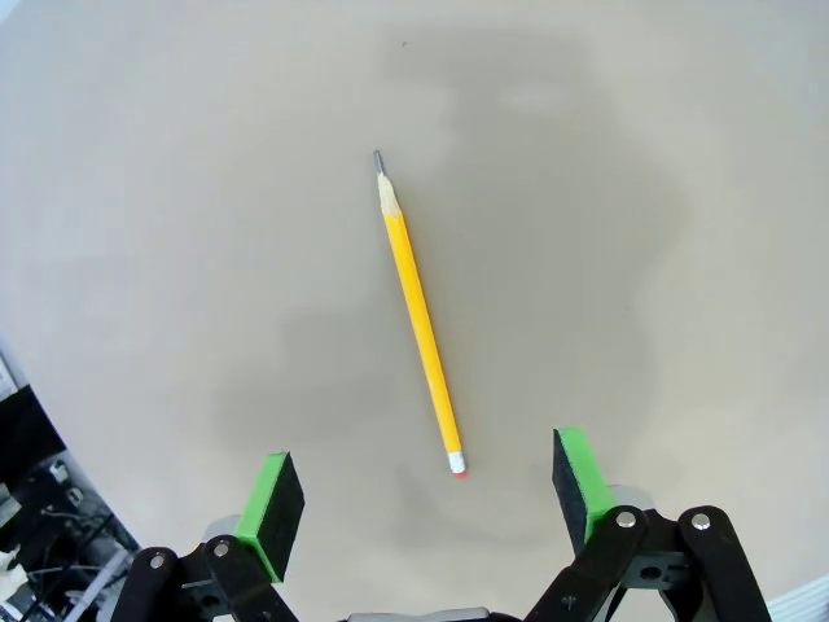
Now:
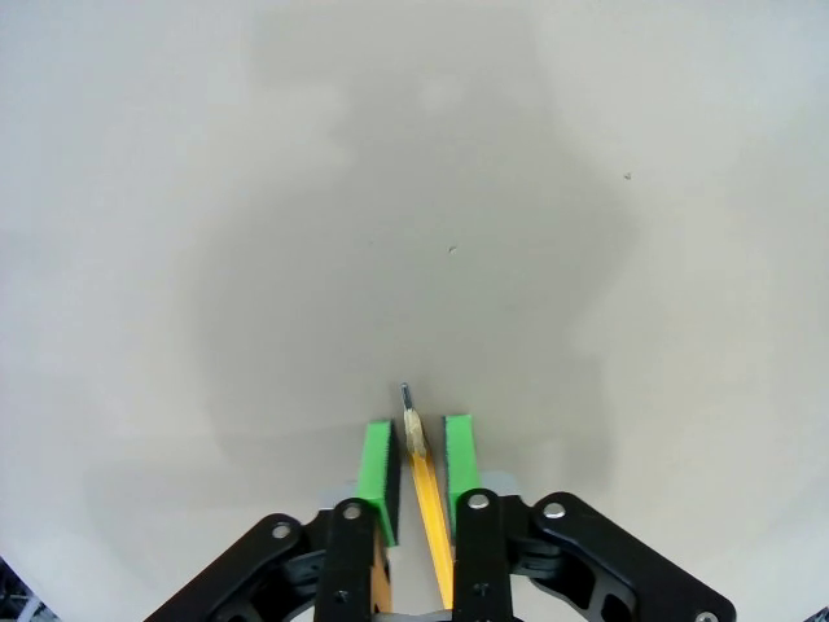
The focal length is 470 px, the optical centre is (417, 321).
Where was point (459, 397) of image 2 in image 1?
[423, 163]
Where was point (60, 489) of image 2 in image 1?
[112, 316]
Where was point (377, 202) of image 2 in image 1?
[350, 21]
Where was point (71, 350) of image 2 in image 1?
[137, 172]
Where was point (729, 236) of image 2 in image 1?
[640, 22]
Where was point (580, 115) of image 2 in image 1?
out of view
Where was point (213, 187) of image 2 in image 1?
[243, 30]
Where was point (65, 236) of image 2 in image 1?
[141, 85]
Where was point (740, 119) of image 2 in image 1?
out of view
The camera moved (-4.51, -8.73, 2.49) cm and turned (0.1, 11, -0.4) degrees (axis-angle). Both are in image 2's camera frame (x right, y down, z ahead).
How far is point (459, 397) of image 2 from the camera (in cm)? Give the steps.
Match in image 1: (423, 163)
Lens distortion: small
Corrected for the turn = (423, 163) rotated by (-0.1, -11, 0.4) degrees = (333, 161)
Parallax in y = 161 - 397 = -236 px
Pixels from centre = 161 - 321 = -160 px
Depth = (focal length × move down - pixels from centre × move ahead) / parallax = (470 × (-8.73) - (-160) × 2.49) / (-236) = (-4103.1 - (-398.4)) / (-236) = -3704.7 / (-236) = 15.7 cm
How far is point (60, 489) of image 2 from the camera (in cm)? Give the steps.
Match in image 1: (112, 316)
Lens distortion: too large to triangulate
Depth by eye ≈ 17.4 cm
